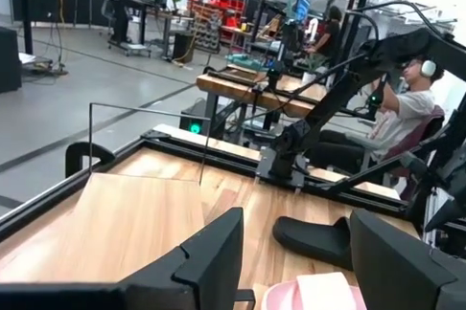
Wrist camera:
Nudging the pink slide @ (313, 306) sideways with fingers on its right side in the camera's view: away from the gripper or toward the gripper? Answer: Toward the gripper.
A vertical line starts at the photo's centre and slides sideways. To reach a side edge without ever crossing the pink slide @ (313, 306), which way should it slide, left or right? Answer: Left.
